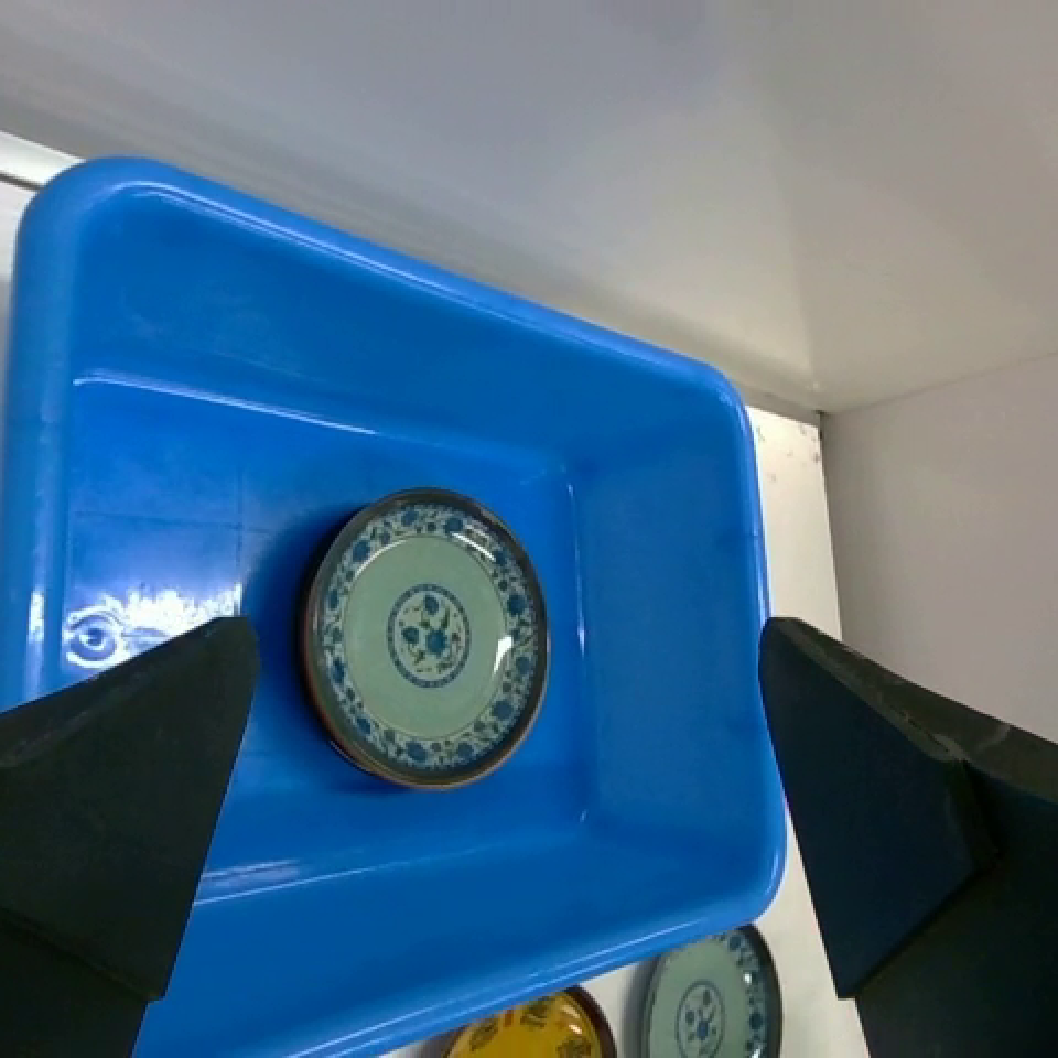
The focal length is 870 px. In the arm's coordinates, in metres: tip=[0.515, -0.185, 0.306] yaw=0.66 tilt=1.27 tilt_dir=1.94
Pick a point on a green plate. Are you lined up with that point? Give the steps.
Green plate: at (422, 616)
Where the gripper would land if lowered straight down: (62, 721)
Error right in the image ≈ 0.156 m
Error up in the image ≈ 0.059 m
Image right, in the arm's axes = (cos(yaw), sin(yaw)) = (cos(0.66), sin(0.66)) = (0.790, 0.613)
Image up, in the arm's axes = (-sin(yaw), cos(yaw)) = (-0.613, 0.790)
Move = error right × image right + error up × image up = 0.156 × (0.790, 0.613) + 0.059 × (-0.613, 0.790) = (0.087, 0.142) m
Target = tip + move = (0.515, -0.185) + (0.087, 0.142) = (0.602, -0.043) m
Length of the move = √(0.087² + 0.142²) = 0.167 m
Lined up (within 0.02 m)? 0.167 ≥ 0.02, so no
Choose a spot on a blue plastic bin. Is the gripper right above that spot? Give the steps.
Blue plastic bin: at (234, 373)
Where the gripper would land if lowered straight down: (62, 721)
Error right in the image ≈ 0.048 m
Error up in the image ≈ 0.164 m
Image right, in the arm's axes = (cos(yaw), sin(yaw)) = (cos(0.66), sin(0.66)) = (0.790, 0.613)
Image up, in the arm's axes = (-sin(yaw), cos(yaw)) = (-0.613, 0.790)
Move = error right × image right + error up × image up = 0.048 × (0.790, 0.613) + 0.164 × (-0.613, 0.790) = (-0.063, 0.159) m
Target = tip + move = (0.515, -0.185) + (-0.063, 0.159) = (0.452, -0.026) m
Length of the move = √((-0.063)² + 0.159²) = 0.171 m
Lined up (within 0.02 m)? 0.171 ≥ 0.02, so no
